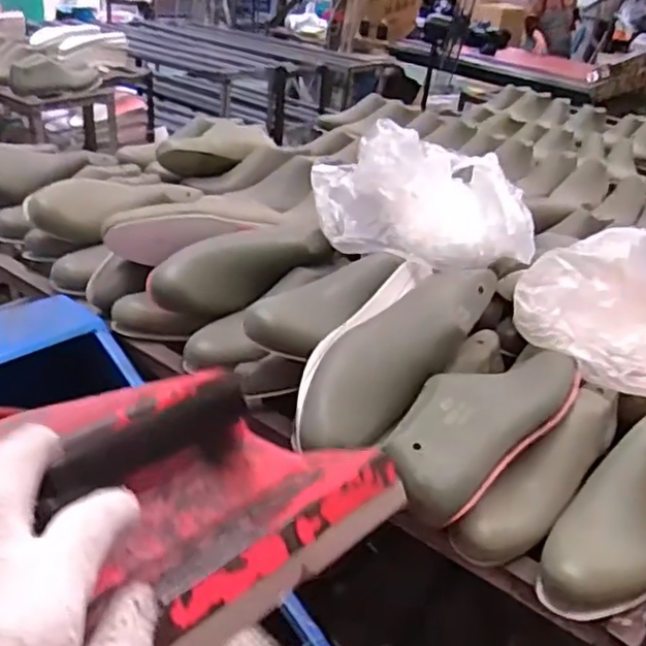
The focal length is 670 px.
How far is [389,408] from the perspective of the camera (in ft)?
2.075

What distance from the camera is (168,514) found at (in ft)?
1.276

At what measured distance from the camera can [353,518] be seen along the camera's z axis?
0.414 meters

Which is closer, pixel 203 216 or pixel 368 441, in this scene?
pixel 368 441

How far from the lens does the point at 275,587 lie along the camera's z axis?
14.45 inches

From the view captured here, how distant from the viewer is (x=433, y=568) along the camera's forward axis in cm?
80.6

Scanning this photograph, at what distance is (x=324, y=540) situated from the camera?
0.396m

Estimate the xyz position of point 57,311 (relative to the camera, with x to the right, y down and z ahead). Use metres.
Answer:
(-0.329, -0.015, 0.831)

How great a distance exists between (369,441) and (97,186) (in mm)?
554

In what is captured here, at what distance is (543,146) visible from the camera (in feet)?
5.556

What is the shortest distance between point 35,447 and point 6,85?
1828mm

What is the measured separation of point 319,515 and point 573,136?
1657 millimetres

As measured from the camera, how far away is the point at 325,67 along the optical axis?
2630 millimetres

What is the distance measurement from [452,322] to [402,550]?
0.329m

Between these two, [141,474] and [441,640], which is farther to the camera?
[441,640]

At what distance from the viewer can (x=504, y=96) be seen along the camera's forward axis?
217.7cm

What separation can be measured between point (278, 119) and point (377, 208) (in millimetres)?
1943

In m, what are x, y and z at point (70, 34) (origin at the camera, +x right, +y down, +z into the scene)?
(-0.841, -0.961, 2.235)

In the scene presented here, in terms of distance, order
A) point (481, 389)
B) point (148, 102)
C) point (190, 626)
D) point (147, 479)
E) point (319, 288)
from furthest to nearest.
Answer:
point (148, 102), point (319, 288), point (481, 389), point (147, 479), point (190, 626)

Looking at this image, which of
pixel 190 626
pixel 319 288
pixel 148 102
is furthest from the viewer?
pixel 148 102

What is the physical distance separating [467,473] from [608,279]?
0.288 m

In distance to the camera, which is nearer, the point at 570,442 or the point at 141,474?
the point at 141,474

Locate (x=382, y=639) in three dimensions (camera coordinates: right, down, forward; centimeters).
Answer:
(6.9, 36.8, 78.1)
